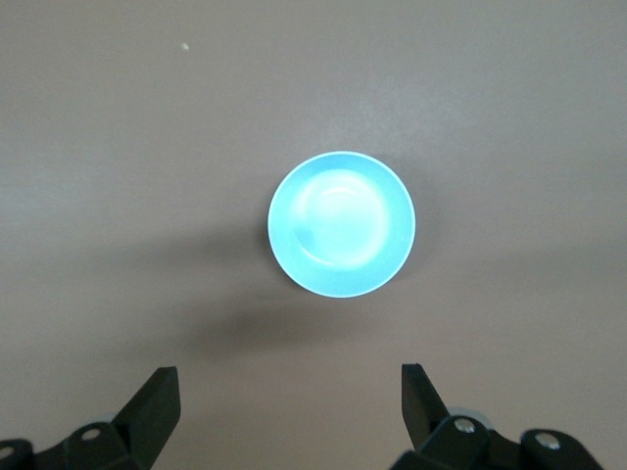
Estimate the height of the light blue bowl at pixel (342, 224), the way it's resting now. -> 15 mm
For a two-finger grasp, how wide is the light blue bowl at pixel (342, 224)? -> 129 mm
